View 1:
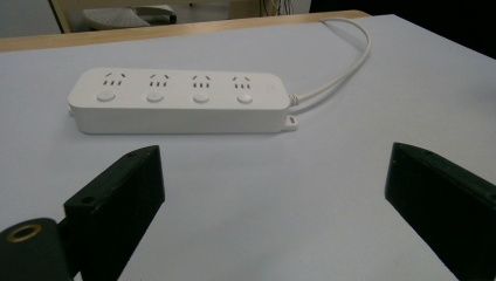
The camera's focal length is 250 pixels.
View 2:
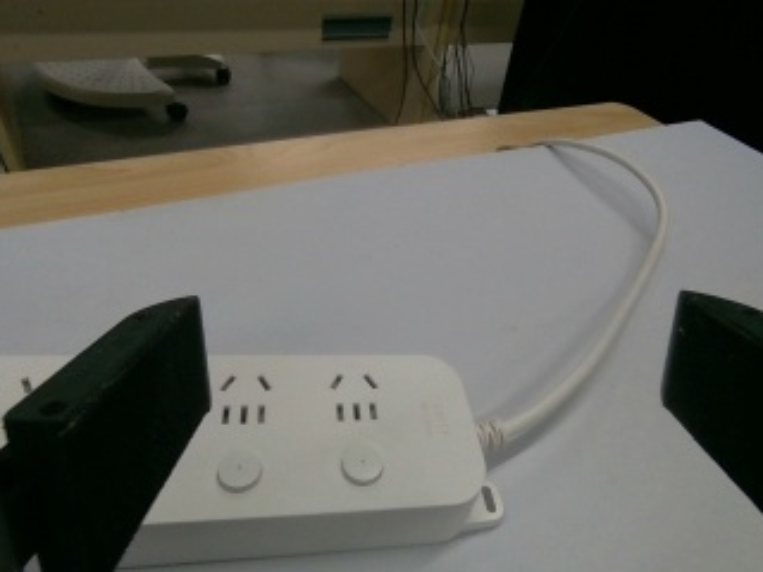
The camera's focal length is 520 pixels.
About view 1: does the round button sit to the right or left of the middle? left
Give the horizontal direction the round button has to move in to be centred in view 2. right
